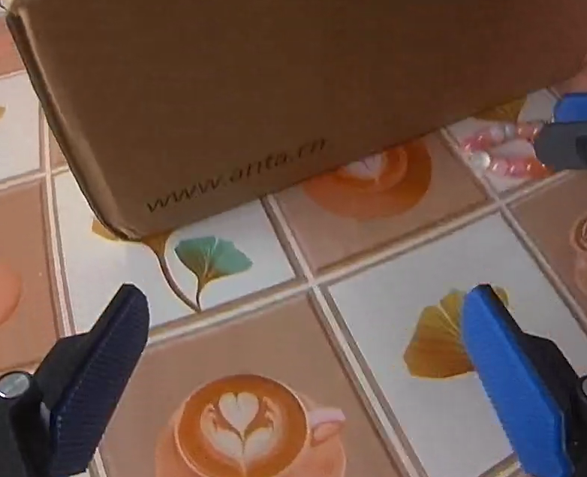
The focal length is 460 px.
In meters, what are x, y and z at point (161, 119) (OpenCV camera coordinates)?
(-0.042, -0.036, 0.138)

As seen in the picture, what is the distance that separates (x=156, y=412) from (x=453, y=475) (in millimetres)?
105

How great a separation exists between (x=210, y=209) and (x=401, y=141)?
98mm

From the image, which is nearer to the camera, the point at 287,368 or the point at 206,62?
the point at 206,62

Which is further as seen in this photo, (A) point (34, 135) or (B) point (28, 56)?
(A) point (34, 135)

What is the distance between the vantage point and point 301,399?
0.510 feet

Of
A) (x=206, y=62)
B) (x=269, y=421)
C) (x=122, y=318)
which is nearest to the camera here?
(x=122, y=318)

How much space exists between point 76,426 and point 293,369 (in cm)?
9.7

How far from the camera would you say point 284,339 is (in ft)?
0.55

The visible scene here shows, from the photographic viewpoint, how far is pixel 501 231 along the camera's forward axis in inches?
7.61

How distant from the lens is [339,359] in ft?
0.54

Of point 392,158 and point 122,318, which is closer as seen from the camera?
point 122,318

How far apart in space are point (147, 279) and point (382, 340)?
9.4 centimetres

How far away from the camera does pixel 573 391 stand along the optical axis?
7.1 centimetres

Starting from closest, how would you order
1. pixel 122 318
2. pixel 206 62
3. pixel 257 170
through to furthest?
pixel 122 318
pixel 206 62
pixel 257 170

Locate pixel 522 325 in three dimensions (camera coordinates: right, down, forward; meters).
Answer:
(0.092, 0.038, 0.169)

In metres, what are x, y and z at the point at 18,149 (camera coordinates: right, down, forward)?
(-0.147, -0.043, 0.212)

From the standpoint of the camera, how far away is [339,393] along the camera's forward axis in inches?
6.18

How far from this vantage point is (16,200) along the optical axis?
0.20 m

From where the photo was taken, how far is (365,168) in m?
0.21

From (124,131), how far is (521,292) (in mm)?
164

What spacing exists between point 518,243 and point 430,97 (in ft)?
0.26

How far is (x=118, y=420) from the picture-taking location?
0.483ft
